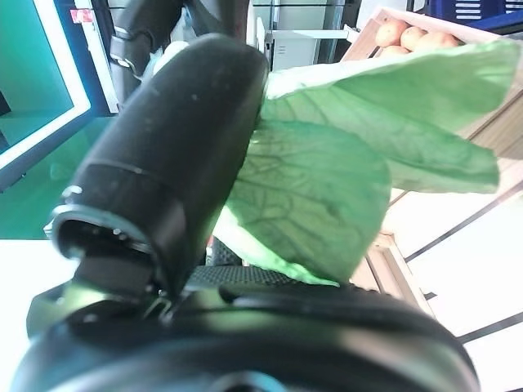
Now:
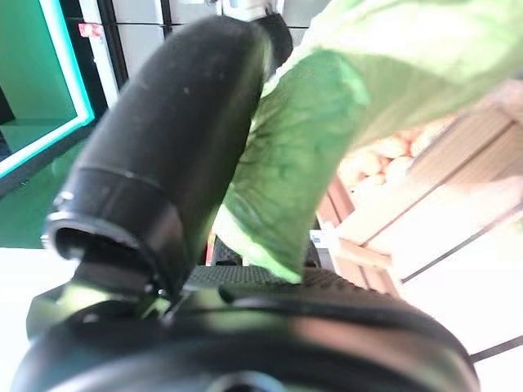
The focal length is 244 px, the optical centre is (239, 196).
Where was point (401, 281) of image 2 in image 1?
[404, 260]
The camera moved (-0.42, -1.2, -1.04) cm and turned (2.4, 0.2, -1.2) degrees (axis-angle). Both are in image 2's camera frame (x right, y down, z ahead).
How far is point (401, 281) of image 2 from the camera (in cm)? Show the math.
In image 1: (404, 260)
Lens distortion: small
Without the rotation = (404, 260) rotated by (-2.4, -0.2, 1.2) degrees = (403, 274)
Shift in y = 274 - 281 = -7 px, too small to triangulate
Depth ≈ 38.2 cm
